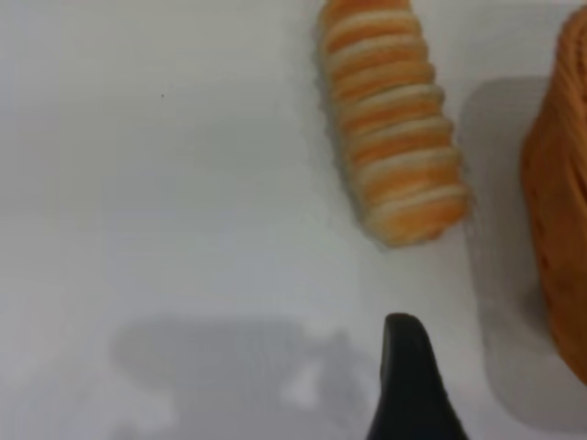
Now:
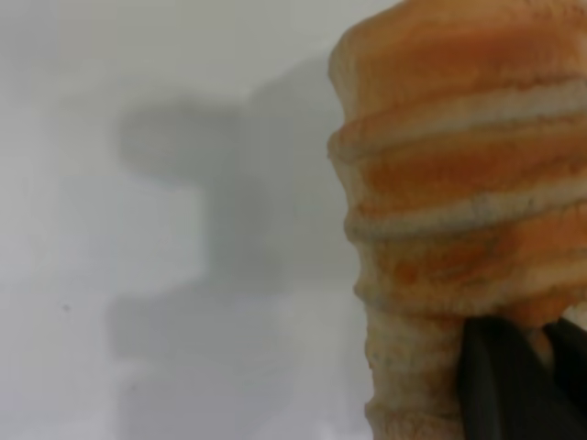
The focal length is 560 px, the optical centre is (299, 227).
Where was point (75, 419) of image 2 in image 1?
[174, 180]
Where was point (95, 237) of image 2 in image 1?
[199, 63]
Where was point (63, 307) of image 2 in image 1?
[174, 104]
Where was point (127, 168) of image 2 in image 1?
[224, 22]
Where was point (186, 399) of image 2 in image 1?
[252, 176]
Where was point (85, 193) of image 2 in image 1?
[196, 35]
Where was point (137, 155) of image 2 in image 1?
[231, 15]
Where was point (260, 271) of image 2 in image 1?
[307, 96]
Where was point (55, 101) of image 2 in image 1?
out of view
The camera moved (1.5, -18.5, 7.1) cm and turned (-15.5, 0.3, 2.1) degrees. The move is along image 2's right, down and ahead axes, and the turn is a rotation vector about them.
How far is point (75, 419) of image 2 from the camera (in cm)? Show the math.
Same point in image 1: (174, 180)
Lens distortion: small
Without the rotation = (174, 180) rotated by (15.5, -0.3, -2.1) degrees = (158, 25)
Shift in y = 25 - 419 = -394 px
Pixels from centre = 25 - 227 = -202 px
Depth = (focal length * move down - pixels from centre * move ahead) / shift = (560 * (-18.5) - (-202) * 7.1) / (-394) = (-10360 - (-1434.2)) / (-394) = -8925.8 / (-394) = 22.7 cm
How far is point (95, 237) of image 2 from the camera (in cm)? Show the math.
Same point in image 1: (199, 63)
Lens distortion: small
Without the rotation = (199, 63) rotated by (15.5, -0.3, -2.1) degrees = (173, -116)
Shift in y = -116 - 237 = -353 px
Pixels from centre = -116 - 227 = -343 px
Depth = (focal length * move down - pixels from centre * move ahead) / shift = (560 * (-18.5) - (-343) * 7.1) / (-353) = (-10360 - (-2435.3)) / (-353) = -7924.7 / (-353) = 22.4 cm
